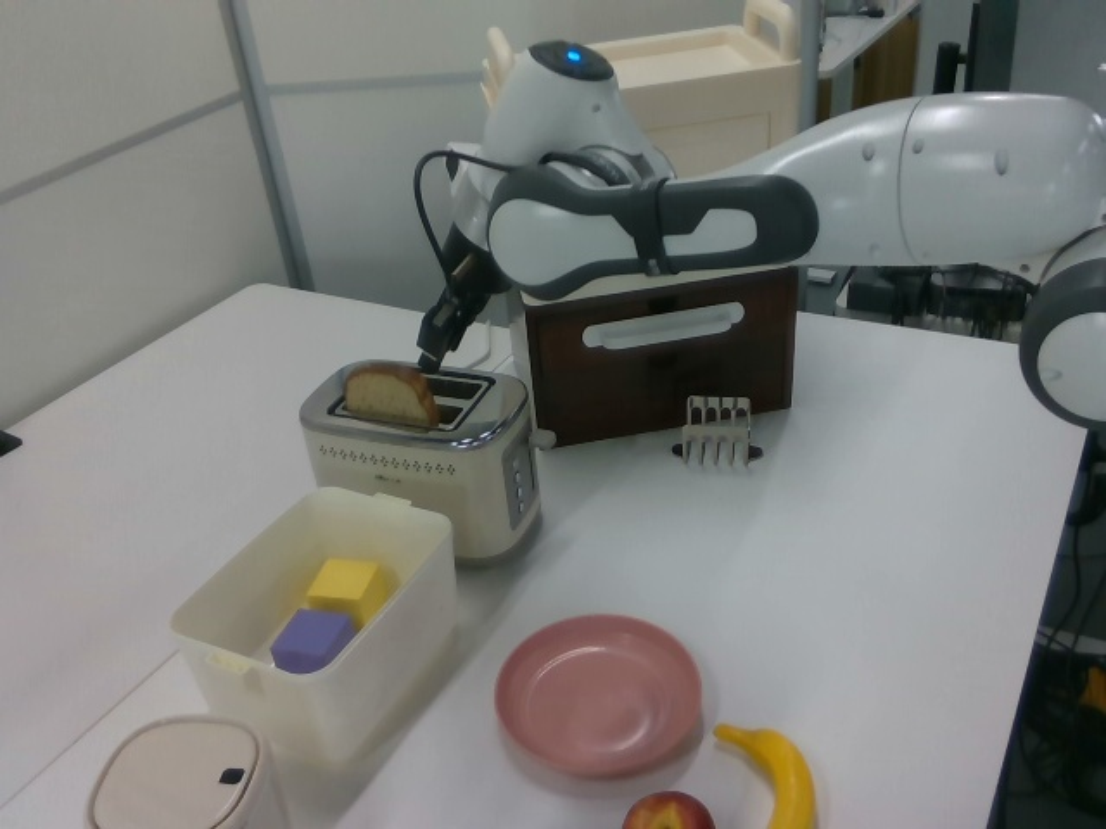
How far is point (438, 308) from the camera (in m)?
1.008
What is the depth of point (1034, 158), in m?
0.618
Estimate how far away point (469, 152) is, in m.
0.951
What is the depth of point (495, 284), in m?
0.961
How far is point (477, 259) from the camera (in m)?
0.943
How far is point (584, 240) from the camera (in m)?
0.753
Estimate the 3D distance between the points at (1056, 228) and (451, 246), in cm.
51.0
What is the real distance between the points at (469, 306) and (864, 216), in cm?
42.6
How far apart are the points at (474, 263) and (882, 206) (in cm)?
39.1
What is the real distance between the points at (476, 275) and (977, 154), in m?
0.456
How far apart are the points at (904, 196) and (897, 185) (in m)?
0.008
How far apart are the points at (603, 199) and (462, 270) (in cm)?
24.7
